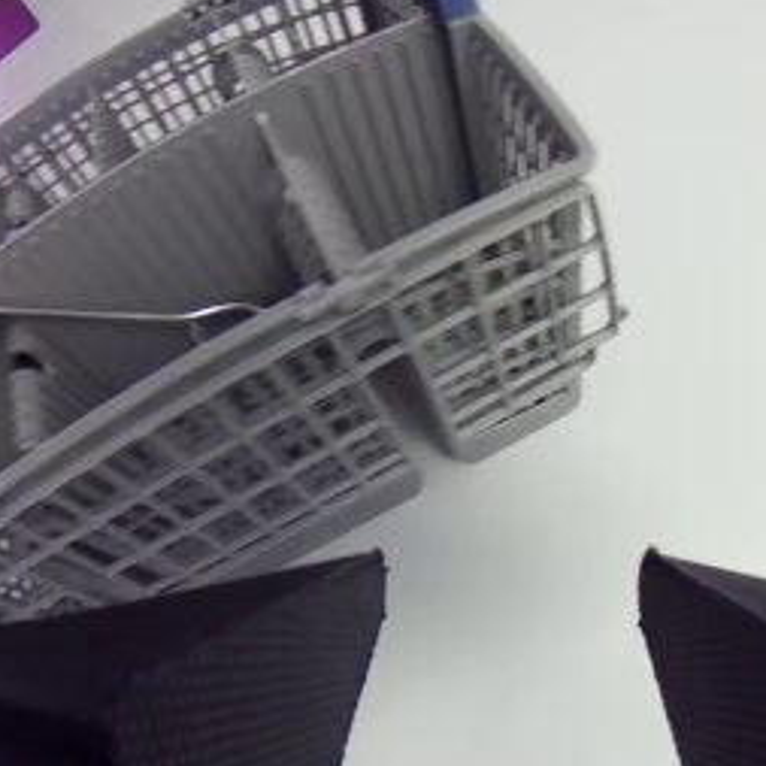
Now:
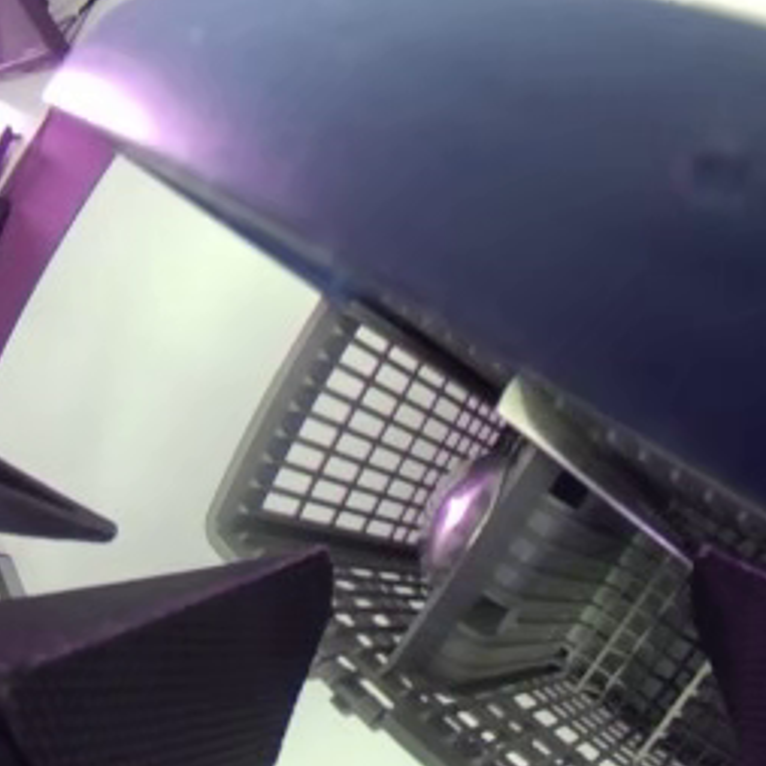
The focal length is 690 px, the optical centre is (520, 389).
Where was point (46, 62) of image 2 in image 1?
out of view
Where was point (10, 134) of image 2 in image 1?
out of view
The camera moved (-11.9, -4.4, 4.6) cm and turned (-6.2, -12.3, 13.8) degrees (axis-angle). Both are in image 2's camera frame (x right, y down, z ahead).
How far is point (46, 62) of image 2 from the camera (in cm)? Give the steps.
In image 1: out of view, so can't triangulate
Estimated depth ≈ 63.1 cm
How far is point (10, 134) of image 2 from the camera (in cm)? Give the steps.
In image 1: out of view, so can't triangulate
Estimated depth ≈ 59.3 cm
